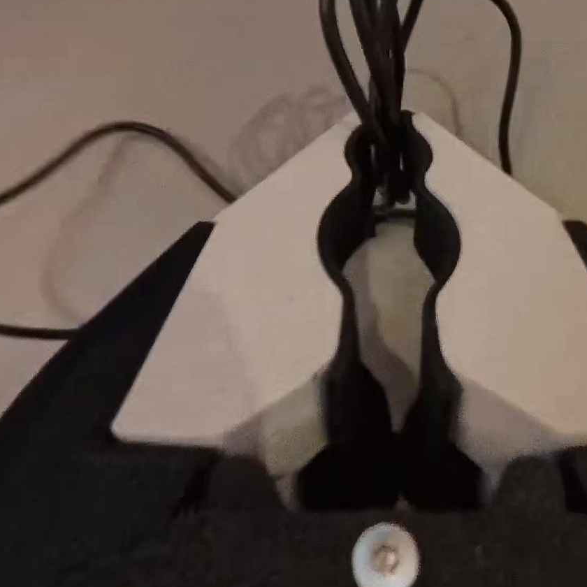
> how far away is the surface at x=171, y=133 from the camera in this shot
19.9 cm
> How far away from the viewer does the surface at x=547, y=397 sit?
6.7 cm
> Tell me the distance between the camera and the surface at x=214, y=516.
6.1 cm
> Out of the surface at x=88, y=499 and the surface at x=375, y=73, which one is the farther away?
the surface at x=375, y=73
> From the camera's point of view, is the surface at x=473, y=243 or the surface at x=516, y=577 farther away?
the surface at x=473, y=243
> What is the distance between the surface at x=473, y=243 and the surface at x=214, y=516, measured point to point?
5.3 cm
